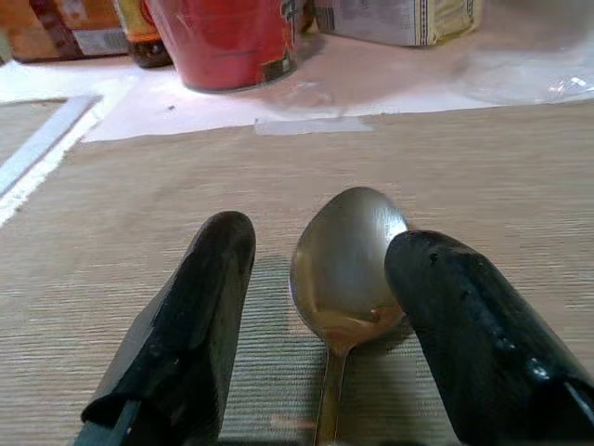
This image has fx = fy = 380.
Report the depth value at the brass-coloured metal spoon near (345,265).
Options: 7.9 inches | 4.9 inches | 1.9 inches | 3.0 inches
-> 4.9 inches
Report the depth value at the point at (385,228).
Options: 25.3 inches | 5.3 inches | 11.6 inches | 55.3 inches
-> 5.3 inches
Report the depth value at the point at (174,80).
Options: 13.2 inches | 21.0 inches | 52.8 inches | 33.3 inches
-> 13.2 inches
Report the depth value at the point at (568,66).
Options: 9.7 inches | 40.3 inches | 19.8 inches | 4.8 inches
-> 9.7 inches
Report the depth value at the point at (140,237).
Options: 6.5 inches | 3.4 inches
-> 6.5 inches
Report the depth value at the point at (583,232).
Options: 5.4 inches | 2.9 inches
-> 5.4 inches
